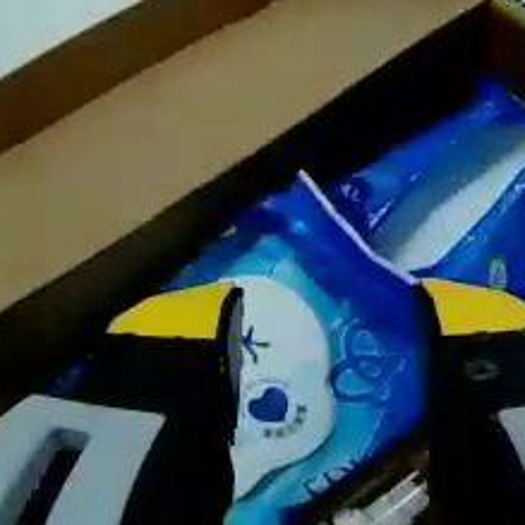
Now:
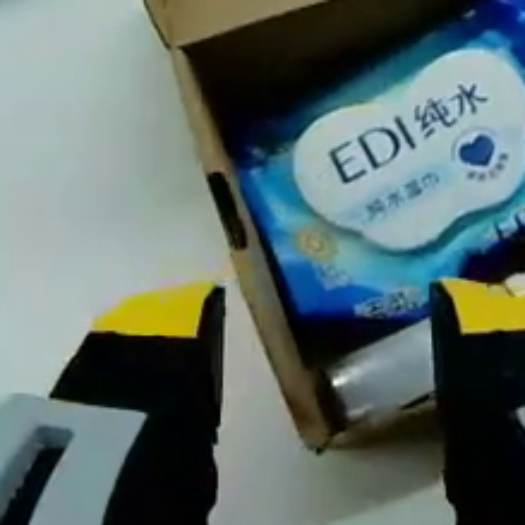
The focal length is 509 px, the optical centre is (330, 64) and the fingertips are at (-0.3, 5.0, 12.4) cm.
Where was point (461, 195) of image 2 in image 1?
[260, 454]
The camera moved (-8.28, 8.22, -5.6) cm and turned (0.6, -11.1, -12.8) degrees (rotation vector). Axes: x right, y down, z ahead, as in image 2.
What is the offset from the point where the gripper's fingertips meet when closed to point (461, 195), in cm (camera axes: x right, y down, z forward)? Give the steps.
In image 1: (260, 454)
Lens distortion: too large to triangulate
Depth by eye ≈ 20.4 cm
Right of the camera ≈ 5.5 cm
Down from the camera ≈ 5.5 cm
Offset = (right, down, depth) - fingertips = (5.5, 5.5, 20.4) - (-0.3, 5.0, 12.4) = (5.8, 0.5, 8.0) cm
Is that point where the fingertips would close? no
